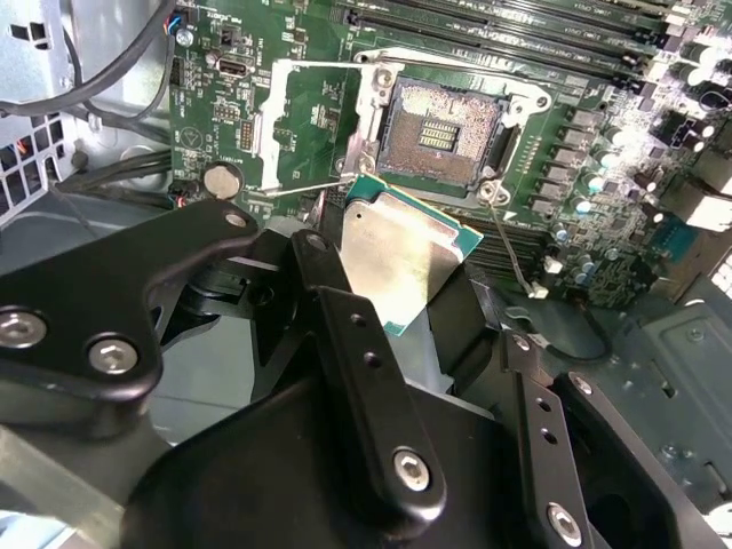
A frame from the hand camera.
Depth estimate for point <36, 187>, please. The depth is 23.9 cm.
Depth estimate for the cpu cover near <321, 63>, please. The depth is 22.4 cm.
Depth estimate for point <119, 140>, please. The depth is 26.7 cm.
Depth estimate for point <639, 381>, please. The depth is 24.6 cm.
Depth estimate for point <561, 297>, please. The depth is 30.5 cm.
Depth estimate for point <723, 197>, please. The depth is 23.2 cm.
